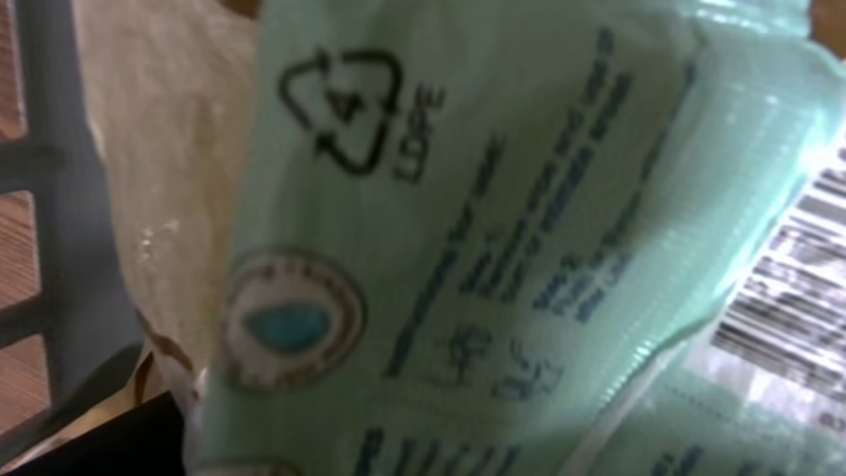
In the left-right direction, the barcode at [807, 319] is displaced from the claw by 35 millimeters to the right.
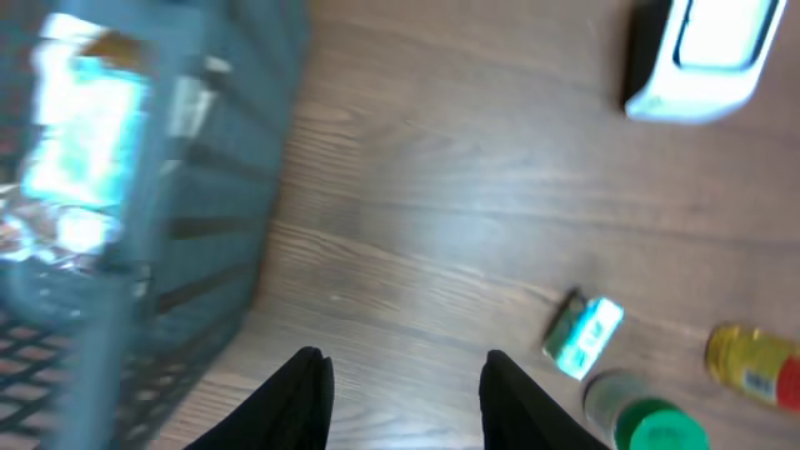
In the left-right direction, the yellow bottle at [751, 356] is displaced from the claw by 313 millimeters to the right.
